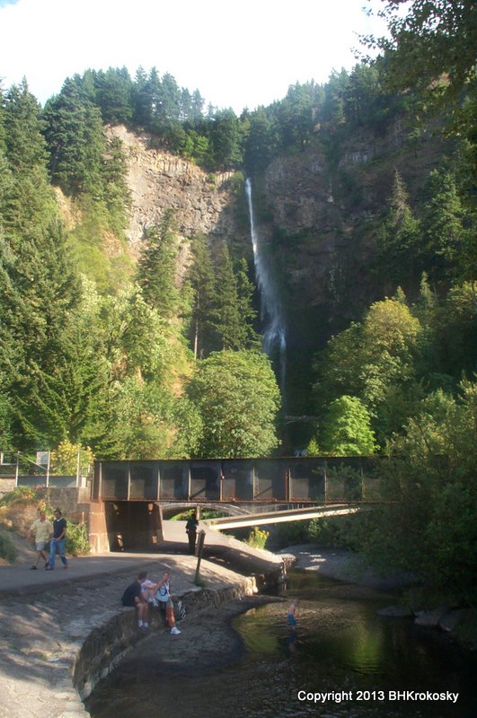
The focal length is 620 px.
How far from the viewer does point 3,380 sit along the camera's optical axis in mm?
38094

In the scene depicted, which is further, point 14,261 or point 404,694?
point 14,261

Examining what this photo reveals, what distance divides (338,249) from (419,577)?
59.5 meters

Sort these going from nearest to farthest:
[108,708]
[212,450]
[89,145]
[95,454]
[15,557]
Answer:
[108,708] → [15,557] → [95,454] → [212,450] → [89,145]

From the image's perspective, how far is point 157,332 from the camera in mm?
50531

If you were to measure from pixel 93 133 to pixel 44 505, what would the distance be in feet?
182

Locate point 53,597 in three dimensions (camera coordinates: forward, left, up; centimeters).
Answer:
(1597, 480, -618)

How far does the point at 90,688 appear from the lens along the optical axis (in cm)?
1366

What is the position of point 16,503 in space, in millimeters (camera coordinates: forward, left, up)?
(29078, 10475, -6849)

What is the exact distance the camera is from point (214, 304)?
221ft

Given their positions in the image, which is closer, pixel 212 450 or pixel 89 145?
pixel 212 450

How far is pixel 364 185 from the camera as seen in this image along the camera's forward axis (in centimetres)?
7931

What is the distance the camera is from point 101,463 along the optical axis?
33.6m

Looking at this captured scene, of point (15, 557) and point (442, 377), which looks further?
point (442, 377)

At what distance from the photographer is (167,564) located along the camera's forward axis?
90.1 feet

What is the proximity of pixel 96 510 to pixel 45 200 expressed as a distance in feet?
111

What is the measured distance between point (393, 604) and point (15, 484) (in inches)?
776

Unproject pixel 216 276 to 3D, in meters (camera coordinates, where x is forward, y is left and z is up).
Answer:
(69.88, 2.45, 9.32)

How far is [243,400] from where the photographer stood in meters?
46.1

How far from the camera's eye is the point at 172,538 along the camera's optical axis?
40.3 metres

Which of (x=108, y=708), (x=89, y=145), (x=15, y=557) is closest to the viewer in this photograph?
(x=108, y=708)

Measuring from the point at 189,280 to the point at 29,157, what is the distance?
69.5 feet

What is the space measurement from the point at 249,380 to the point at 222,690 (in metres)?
35.5
